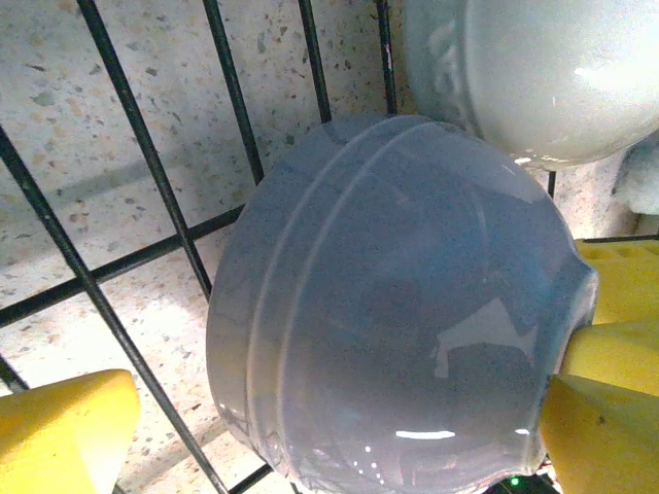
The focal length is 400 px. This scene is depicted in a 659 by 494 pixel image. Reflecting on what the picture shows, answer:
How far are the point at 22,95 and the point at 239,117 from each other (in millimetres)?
55

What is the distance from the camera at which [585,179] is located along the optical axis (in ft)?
0.916

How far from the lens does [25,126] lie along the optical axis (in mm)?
100

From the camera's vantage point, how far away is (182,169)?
0.410 ft

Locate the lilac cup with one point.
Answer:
[391,310]

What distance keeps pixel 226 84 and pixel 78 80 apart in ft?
0.130

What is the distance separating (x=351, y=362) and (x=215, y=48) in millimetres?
98

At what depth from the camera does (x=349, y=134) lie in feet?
0.333

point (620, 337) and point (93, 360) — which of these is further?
point (93, 360)

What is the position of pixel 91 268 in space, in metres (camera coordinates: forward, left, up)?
(0.120, 0.072, -0.007)

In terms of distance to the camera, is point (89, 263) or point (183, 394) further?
point (183, 394)

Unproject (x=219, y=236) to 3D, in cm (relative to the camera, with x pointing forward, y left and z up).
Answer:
(13.9, 3.8, 0.4)

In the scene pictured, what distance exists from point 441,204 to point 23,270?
0.113 m

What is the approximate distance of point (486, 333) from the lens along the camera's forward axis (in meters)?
0.085

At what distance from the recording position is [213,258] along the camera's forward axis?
141mm

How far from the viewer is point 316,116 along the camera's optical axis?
0.476 feet

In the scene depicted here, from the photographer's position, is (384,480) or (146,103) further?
(146,103)

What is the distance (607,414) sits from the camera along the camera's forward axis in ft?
0.230
